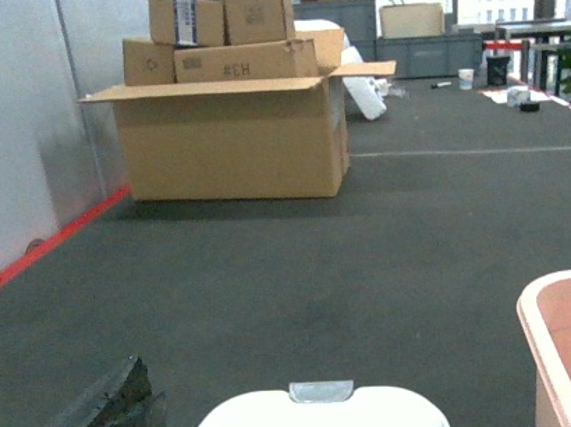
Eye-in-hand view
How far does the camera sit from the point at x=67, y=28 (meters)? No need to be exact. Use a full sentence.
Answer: The point at x=67, y=28 lies at roughly 1.24 m from the camera.
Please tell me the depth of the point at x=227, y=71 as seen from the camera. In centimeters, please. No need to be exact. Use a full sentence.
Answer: From where the picture was taken, the point at x=227, y=71 is about 117 cm away.
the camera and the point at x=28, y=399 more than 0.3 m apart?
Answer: yes
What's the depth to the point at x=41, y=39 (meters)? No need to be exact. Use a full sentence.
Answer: The point at x=41, y=39 has a depth from the camera of 1.15 m.
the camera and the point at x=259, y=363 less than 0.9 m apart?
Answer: yes
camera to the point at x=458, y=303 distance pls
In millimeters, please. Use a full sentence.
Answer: The range from the camera to the point at x=458, y=303 is 715 mm.
